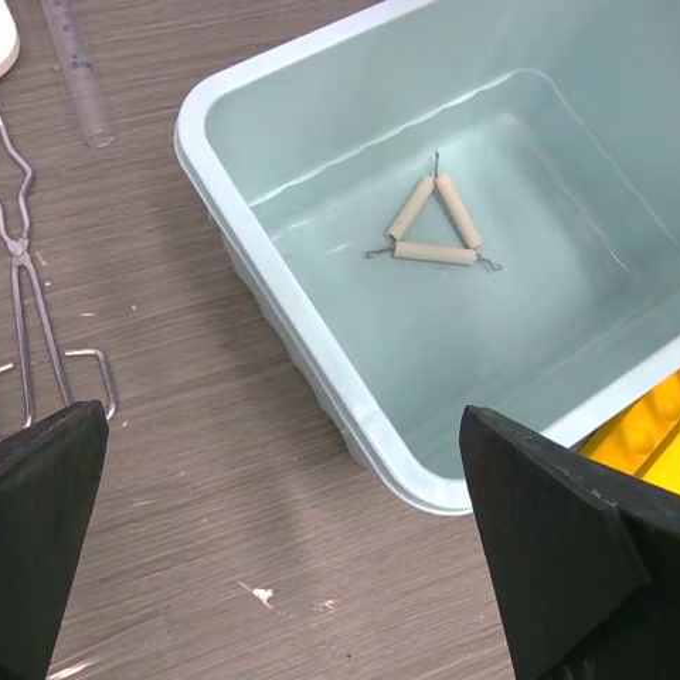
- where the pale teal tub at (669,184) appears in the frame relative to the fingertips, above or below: above
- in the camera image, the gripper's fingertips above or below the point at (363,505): above
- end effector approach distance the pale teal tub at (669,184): 0.234 m
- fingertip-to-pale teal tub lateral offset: 0.238 m right
